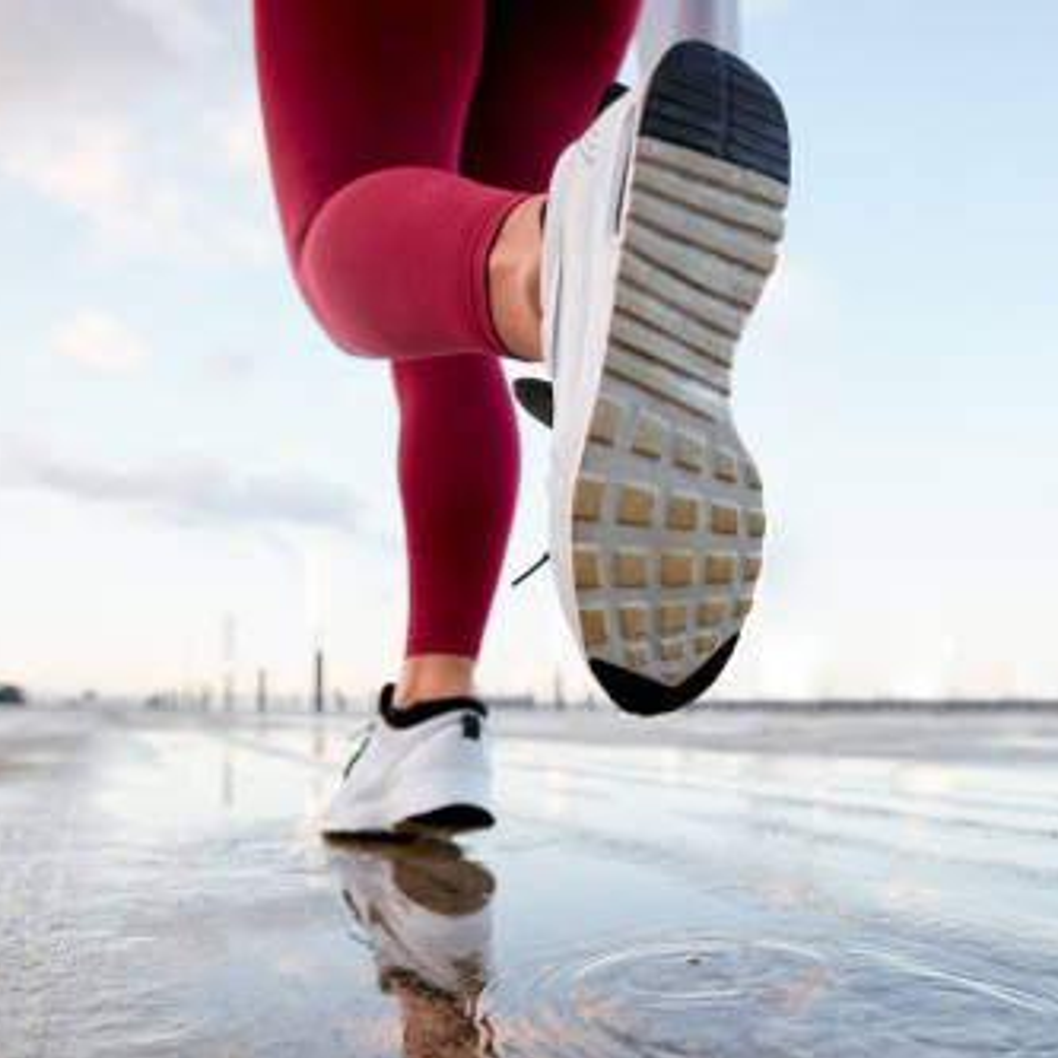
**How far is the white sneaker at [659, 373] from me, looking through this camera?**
The white sneaker at [659, 373] sits about 51.3 centimetres away.

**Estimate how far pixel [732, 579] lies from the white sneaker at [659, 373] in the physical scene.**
It comes to 8.9 centimetres.

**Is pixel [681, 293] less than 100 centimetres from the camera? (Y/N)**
Y

